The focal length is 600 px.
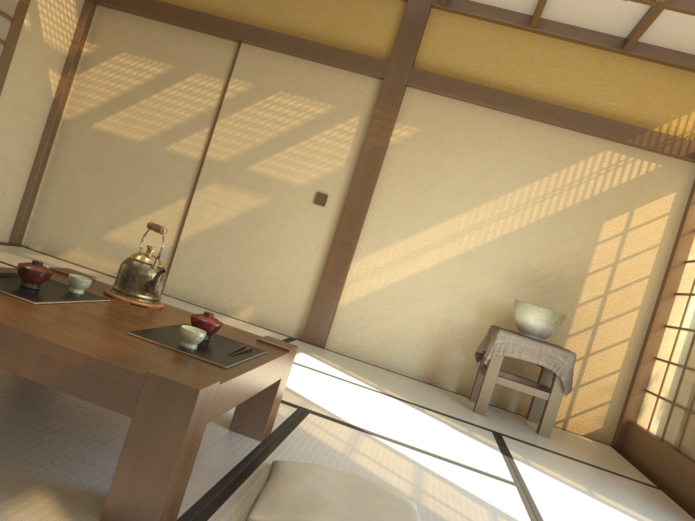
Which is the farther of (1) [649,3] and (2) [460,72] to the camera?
(2) [460,72]

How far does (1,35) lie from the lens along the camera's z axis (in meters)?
4.36

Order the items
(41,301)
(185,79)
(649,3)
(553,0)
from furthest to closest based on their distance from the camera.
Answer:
(185,79) → (553,0) → (649,3) → (41,301)

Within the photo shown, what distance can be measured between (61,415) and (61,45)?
429 centimetres

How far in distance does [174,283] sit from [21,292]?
3.39 metres

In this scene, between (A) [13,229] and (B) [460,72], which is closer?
(B) [460,72]

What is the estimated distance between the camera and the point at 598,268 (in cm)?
462

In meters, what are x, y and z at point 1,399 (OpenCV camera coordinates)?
(-1.05, 0.42, 1.83)

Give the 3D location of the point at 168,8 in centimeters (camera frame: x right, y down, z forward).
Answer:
(-152, -215, 513)

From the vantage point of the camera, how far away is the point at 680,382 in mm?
3961

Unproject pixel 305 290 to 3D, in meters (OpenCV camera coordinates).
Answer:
(-0.35, 0.25, 4.93)

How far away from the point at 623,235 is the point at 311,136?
258 centimetres

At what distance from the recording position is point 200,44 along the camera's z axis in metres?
5.18

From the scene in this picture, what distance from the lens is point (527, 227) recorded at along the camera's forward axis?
15.5ft

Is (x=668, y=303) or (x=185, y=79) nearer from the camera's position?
(x=668, y=303)

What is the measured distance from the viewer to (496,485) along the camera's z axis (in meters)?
2.55

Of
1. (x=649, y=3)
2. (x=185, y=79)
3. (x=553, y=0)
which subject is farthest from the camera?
(x=185, y=79)

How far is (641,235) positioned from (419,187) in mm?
1733

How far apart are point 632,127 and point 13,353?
14.8 feet

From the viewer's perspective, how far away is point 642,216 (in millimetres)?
4600

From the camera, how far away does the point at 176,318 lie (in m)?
2.14

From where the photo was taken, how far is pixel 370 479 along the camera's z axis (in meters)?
1.91

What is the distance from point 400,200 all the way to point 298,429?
2733 millimetres
